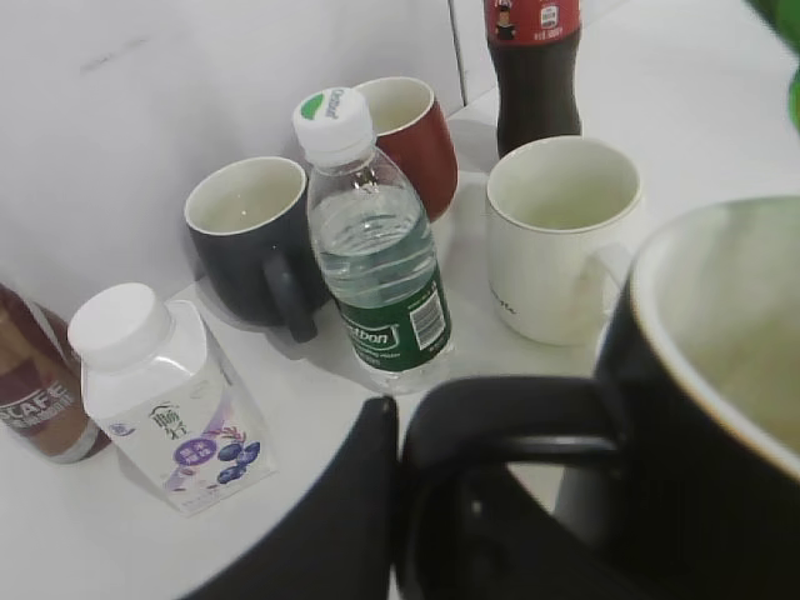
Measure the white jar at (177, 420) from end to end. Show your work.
Real span: about 12.2 cm
Endpoints: (100, 292), (223, 496)
Apparent span = sqrt((223 - 100)^2 + (496 - 292)^2) = 238 px
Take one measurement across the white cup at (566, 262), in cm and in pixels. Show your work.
Real span: about 11.8 cm
Endpoints: (566, 136), (566, 344)
Apparent span = 344 - 136 = 208 px
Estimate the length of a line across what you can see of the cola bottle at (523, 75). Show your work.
Real span: about 4.9 cm
Endpoints: (497, 77), (572, 74)
Apparent span = sqrt((572 - 497)^2 + (77 - 74)^2) = 75 px
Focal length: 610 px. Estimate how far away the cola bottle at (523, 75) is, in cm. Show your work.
Depth = focal length * real span / apparent span = 610 * 4.9 / 75 = 39.9 cm
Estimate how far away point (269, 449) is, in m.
0.330
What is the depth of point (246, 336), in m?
0.412
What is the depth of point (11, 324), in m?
0.311
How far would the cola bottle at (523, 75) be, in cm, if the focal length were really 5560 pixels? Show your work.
Depth = focal length * real span / apparent span = 5560 * 4.9 / 75 = 363.3 cm
